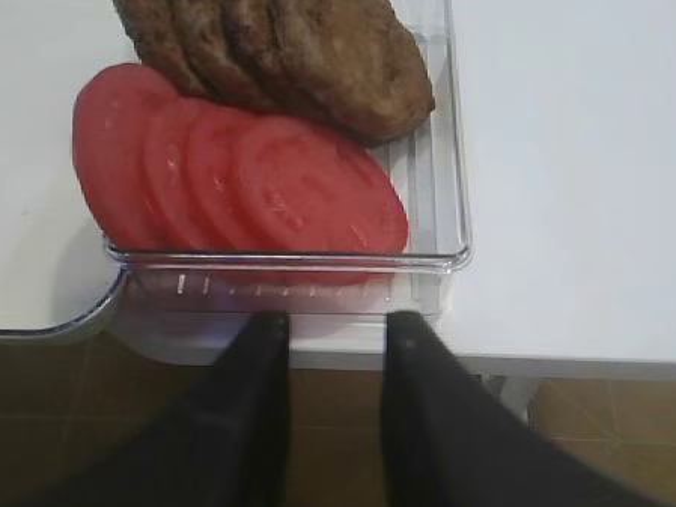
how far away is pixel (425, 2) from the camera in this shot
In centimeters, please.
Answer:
39.5 centimeters.
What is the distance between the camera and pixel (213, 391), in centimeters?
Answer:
9.0 centimeters.
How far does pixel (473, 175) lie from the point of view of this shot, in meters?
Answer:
0.339 meters.
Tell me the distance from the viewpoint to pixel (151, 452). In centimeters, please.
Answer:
7.5 centimeters.
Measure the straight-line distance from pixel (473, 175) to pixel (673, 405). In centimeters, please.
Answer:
97.3 centimeters.
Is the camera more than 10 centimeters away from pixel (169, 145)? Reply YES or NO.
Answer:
YES.
